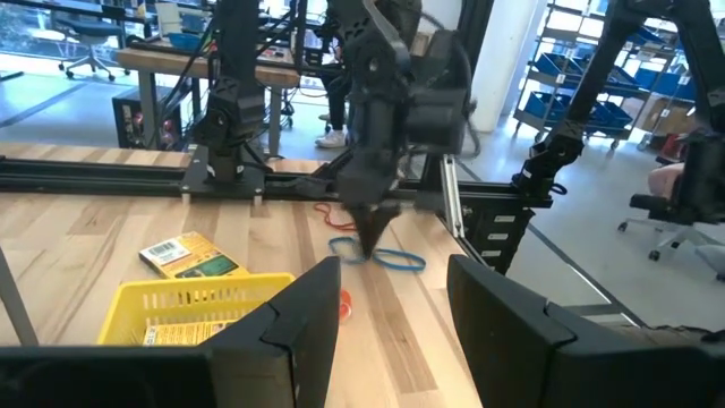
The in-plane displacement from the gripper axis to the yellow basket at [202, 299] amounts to 6 in to the left and 6 in down.
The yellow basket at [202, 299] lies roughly 12 in from the fingertips.
